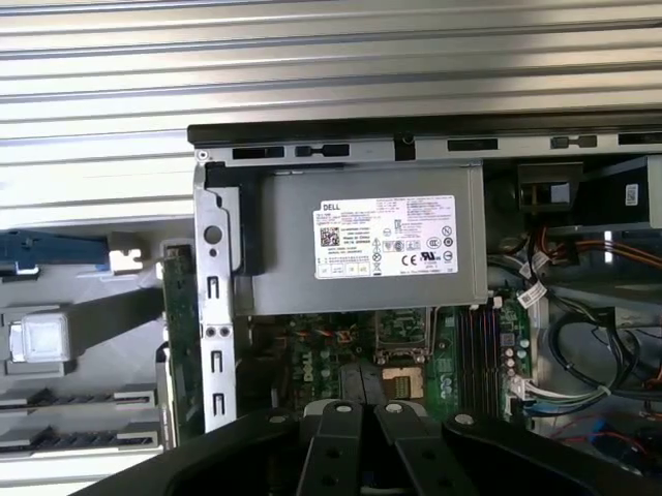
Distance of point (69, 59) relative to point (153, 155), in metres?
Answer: 0.12 m.
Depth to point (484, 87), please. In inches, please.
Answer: 15 in.
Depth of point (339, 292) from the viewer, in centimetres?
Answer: 22 cm.
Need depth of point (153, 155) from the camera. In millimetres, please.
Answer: 376 mm.
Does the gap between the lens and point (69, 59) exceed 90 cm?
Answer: No.
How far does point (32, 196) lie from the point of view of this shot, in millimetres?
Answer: 376 mm.
